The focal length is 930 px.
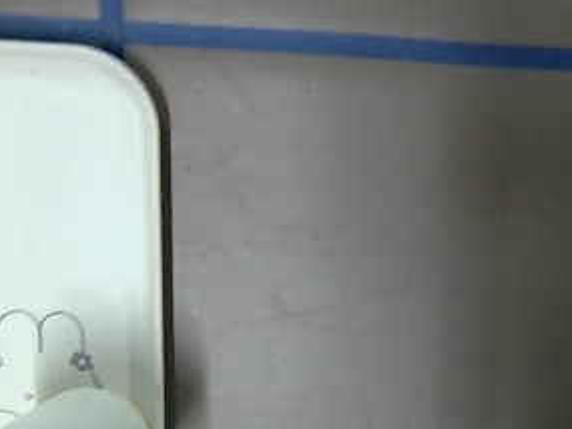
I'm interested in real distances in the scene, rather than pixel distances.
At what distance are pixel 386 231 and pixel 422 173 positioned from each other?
0.03m

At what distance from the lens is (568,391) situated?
0.42 m

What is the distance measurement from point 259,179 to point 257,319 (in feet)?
0.21

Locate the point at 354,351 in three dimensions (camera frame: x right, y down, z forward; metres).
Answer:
(0.032, 0.064, 0.430)

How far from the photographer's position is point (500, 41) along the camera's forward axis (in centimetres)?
39.6

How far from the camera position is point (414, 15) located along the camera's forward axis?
0.40 metres

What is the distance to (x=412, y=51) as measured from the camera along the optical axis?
0.40 m

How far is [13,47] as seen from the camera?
41.4 centimetres

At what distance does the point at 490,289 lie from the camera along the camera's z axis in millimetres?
417

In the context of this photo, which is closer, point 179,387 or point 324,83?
point 324,83

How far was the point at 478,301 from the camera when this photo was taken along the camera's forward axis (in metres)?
0.42

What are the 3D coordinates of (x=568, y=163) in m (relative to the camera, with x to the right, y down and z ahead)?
(0.124, -0.023, 0.402)

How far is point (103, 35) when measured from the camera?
416mm

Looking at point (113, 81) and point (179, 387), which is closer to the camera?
point (113, 81)

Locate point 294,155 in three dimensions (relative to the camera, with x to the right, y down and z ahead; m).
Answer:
(0.004, -0.026, 0.416)

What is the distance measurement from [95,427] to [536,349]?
19.9 centimetres

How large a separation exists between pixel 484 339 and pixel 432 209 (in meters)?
0.07

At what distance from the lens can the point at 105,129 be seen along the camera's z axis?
0.42 metres

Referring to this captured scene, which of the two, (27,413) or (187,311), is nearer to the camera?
(27,413)

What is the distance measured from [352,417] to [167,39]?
19.0 centimetres

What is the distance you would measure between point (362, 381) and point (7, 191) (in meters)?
0.18
